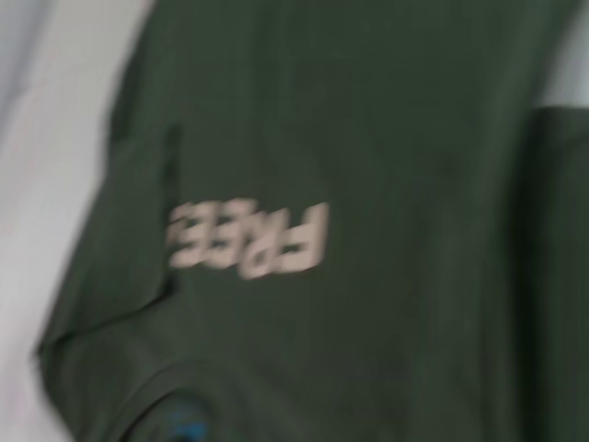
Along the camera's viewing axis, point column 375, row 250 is 34.9cm out.
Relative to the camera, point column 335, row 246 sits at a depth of 37.0cm.
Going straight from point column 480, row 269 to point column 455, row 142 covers 8.2cm.
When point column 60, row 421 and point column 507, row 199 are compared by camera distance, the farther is point column 60, row 421.
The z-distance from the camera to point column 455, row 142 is 33.6cm.
